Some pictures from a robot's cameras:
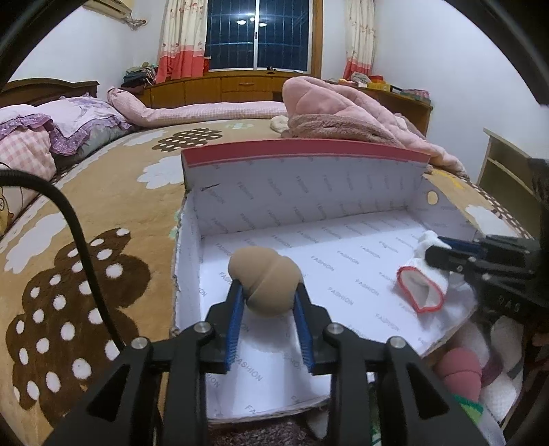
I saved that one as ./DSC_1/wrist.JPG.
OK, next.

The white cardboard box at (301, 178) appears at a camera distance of 185 mm.
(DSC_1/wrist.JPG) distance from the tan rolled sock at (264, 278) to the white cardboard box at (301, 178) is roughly 111 mm
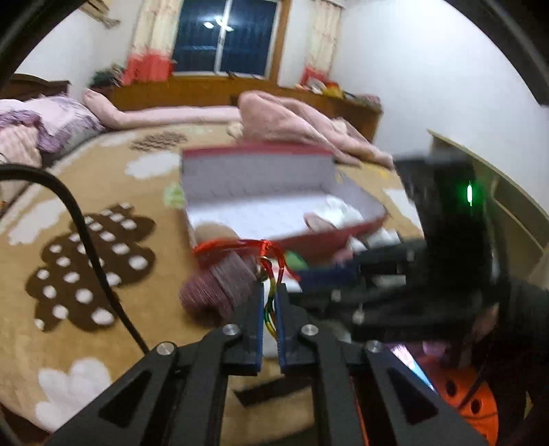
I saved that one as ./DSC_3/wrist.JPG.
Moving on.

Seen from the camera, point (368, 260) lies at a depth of 164 mm.
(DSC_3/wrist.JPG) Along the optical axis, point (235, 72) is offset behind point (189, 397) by 2133 mm.
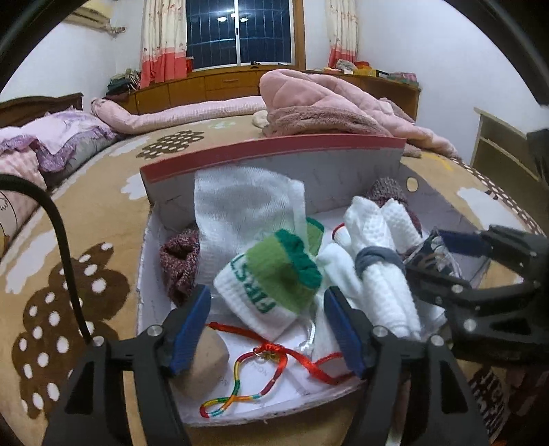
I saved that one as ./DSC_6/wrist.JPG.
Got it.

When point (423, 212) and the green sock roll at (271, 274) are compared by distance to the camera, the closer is the green sock roll at (271, 274).
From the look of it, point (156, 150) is 515 mm from the camera.
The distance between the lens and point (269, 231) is 152 mm.
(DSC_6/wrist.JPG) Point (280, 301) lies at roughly 116 mm from the camera.
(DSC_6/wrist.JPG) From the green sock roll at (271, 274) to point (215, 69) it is 2629 mm.
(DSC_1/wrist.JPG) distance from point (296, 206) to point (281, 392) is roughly 162 mm
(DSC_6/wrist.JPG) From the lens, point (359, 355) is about 64 mm away.
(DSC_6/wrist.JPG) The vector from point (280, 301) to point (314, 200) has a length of 130 mm.
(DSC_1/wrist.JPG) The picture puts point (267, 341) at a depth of 123 mm.
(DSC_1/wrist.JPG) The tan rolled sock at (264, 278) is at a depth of 110 mm.
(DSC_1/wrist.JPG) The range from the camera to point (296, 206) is 205 mm.
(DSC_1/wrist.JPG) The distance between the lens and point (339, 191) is 205 mm.
